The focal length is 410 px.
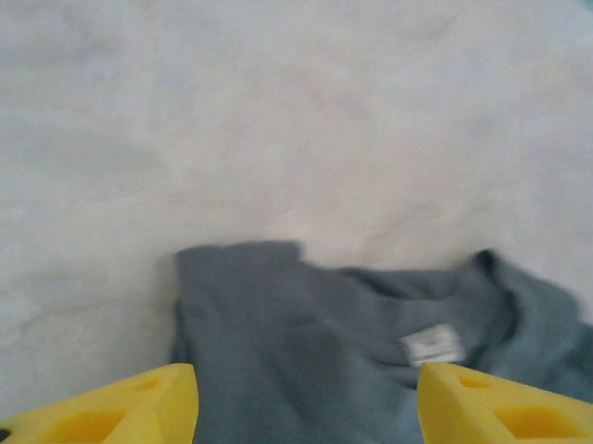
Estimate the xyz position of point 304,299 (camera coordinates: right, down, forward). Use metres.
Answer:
(0.004, 0.035, 0.182)

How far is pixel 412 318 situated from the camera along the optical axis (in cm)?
20.1

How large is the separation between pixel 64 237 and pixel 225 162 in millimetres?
79

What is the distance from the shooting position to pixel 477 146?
11.83 inches

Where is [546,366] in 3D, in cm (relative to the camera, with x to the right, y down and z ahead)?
(13.5, 7.8, 21.3)

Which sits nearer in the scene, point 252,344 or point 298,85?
point 252,344

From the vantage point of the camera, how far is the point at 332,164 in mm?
236

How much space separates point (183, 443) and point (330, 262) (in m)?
0.151

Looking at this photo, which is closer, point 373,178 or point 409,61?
point 373,178

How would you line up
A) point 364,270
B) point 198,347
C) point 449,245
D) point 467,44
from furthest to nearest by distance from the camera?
1. point 467,44
2. point 449,245
3. point 364,270
4. point 198,347

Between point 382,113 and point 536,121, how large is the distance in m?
0.172

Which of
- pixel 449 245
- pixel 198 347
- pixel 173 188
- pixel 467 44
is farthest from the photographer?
pixel 467 44

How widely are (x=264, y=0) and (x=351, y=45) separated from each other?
0.060 metres

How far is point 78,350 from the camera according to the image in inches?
6.44

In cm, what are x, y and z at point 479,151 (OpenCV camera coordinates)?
(13.6, -5.2, 30.1)

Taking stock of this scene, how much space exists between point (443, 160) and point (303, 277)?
15.2 centimetres

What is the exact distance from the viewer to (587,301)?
1.138 feet

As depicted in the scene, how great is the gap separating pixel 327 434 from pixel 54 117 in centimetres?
17.0

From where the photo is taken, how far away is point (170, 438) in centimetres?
7.6

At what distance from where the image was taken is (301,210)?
22.2cm

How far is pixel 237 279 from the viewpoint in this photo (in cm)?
17.6

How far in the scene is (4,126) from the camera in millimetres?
163

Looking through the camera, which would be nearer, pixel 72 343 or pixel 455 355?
pixel 72 343
